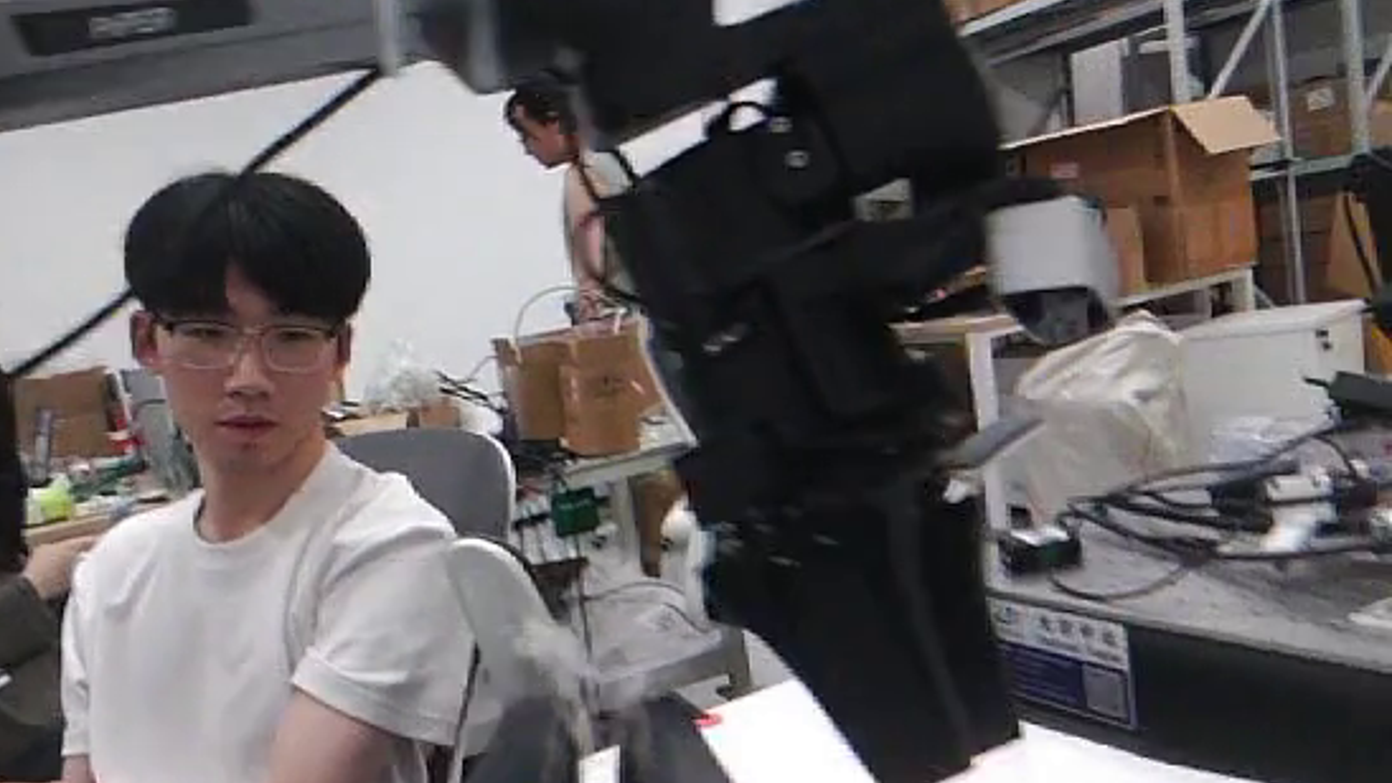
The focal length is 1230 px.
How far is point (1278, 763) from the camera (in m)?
0.682
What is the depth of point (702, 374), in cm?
29.6
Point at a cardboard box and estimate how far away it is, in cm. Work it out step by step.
Location: (1174, 163)
Edges: (1136, 116), (1175, 279)
Apparent size = √((1175 - 1136)² + (279 - 116)²) = 168 px
True size ≈ 48.3 cm
Depth = focal length × true size / apparent size = 1230 × 48.3 / 168 = 353.6 cm
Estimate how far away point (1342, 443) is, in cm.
79.7
